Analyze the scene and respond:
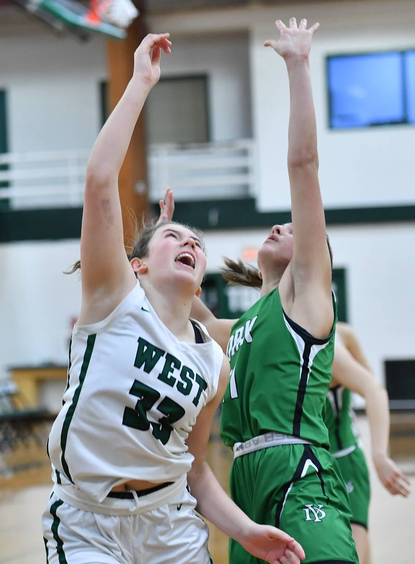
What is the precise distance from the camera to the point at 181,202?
24094 millimetres

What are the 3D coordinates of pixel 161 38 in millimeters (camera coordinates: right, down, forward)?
(-122, -638, 3994)

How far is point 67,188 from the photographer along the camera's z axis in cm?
2583

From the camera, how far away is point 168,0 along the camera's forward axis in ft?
82.9

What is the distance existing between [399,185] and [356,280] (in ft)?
5.38

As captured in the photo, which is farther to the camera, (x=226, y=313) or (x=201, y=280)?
(x=226, y=313)

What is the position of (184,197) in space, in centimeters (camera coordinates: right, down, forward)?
(-38, -143, 2578)

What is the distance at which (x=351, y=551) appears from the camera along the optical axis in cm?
414

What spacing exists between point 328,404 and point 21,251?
62.6 ft

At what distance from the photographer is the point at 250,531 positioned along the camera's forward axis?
4.01 meters

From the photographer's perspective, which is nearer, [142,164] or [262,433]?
[262,433]

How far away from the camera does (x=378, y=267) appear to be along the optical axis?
76.4 feet

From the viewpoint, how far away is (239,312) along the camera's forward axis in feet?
78.5

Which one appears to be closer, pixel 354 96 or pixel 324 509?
pixel 324 509

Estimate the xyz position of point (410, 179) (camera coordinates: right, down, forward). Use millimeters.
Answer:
(3137, -1587, 23625)

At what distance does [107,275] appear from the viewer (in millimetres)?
3773

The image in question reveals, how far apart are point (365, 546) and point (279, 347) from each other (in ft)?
6.42

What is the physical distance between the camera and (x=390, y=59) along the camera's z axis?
24203 mm

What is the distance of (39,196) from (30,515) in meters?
15.1

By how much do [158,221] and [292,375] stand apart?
72cm

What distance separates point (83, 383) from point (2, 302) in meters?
22.3
